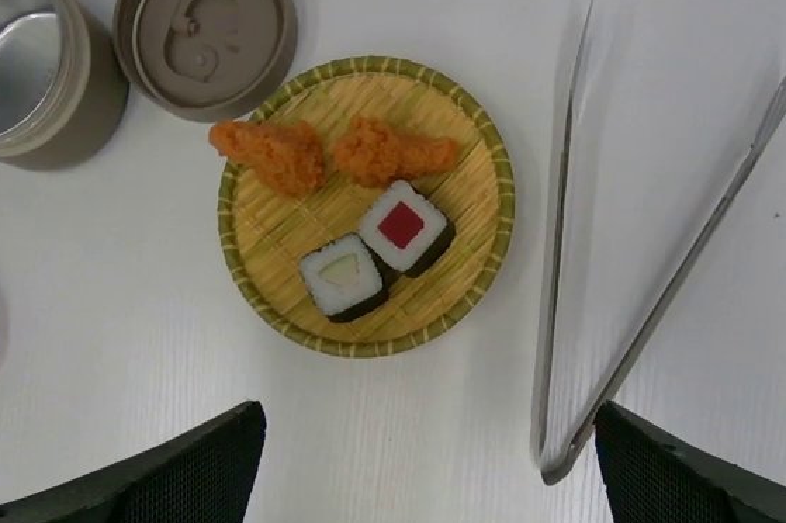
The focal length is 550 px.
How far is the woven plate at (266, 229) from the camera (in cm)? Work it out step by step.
Real size ≈ 17.7 cm
Opposite edges: (298, 342), (437, 72)
Apparent size = √((437 − 298)² + (342 − 72)²) = 304 px
Distance = focal length × real size ÷ apparent size = 550 × 17.7 ÷ 304 = 32.0 cm
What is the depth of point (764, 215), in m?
0.315
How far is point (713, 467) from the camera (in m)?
0.099
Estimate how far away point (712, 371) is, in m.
0.316
